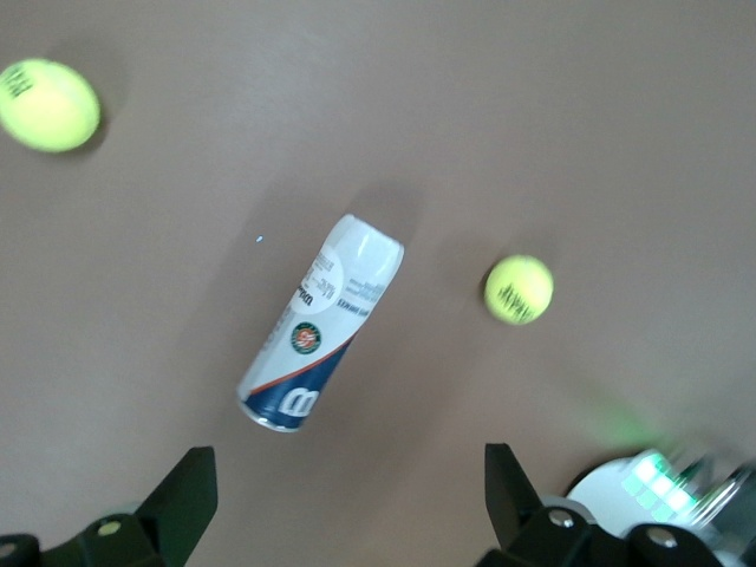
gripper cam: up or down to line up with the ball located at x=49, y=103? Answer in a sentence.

I'd say up.

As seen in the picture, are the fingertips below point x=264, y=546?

No.

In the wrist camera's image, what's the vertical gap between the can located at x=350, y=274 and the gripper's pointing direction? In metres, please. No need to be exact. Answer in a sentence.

I'd say 0.04 m up.

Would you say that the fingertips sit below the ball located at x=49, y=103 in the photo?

Yes.

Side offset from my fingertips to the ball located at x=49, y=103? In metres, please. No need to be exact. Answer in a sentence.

That's 0.24 m to the left.

